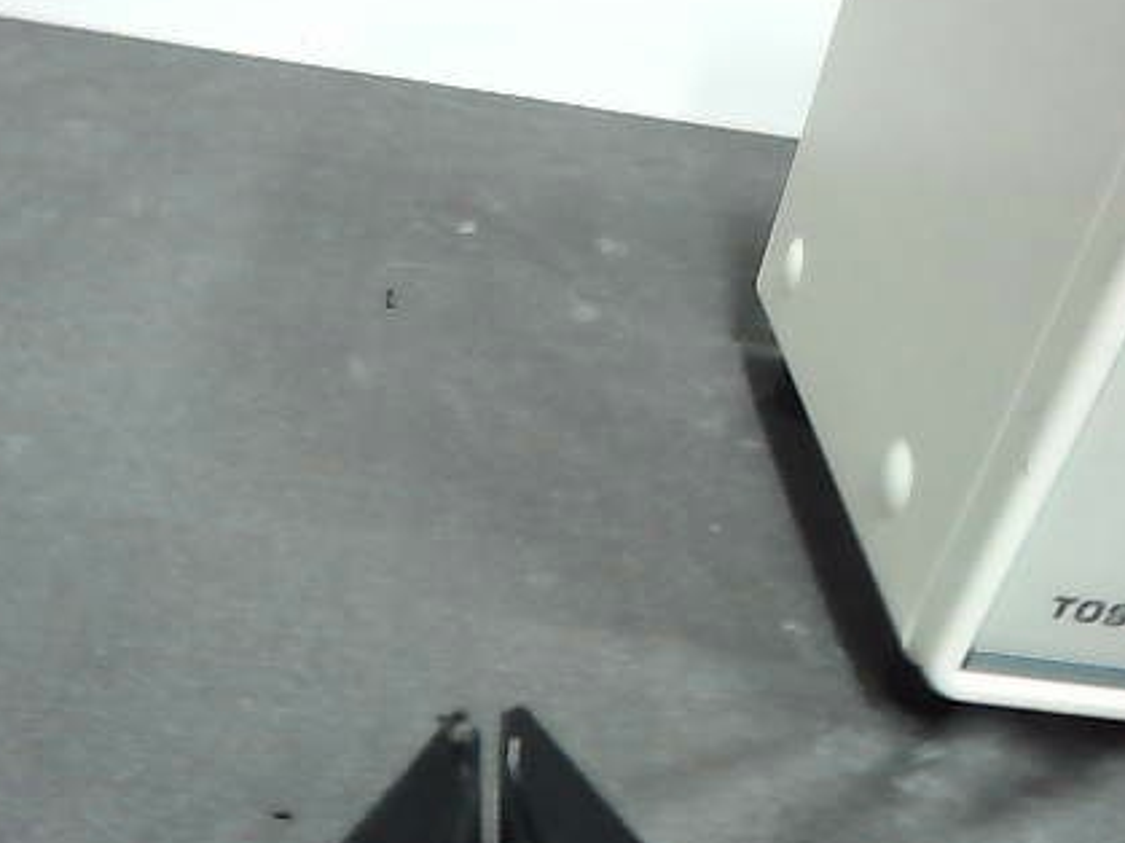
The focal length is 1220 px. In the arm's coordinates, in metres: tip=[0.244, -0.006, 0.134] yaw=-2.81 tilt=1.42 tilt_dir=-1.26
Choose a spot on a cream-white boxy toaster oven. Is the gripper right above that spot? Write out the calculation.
Cream-white boxy toaster oven: pixel (1048, 267)
Spot straight below the gripper: below the image
Offset right in the image: about 0.106 m
Offset up in the image: about 0.134 m
Image right, in the arm's axes = (cos(yaw), sin(yaw)) = (cos(-2.81), sin(-2.81)) = (-0.946, -0.326)
Image up, in the arm's axes = (-sin(yaw), cos(yaw)) = (0.326, -0.946)
Move = offset right * image right + offset up * image up = 0.106 * (-0.946, -0.326) + 0.134 * (0.326, -0.946) = (-0.057, -0.161) m
Goal = tip + move = (0.244, -0.006) + (-0.057, -0.161) = (0.187, -0.167) m
Length of the move = sqrt((-0.057)^2 + (-0.161)^2) = 0.171 m
Lined up (within 0.02 m)? 0.171 >= 0.02, so no
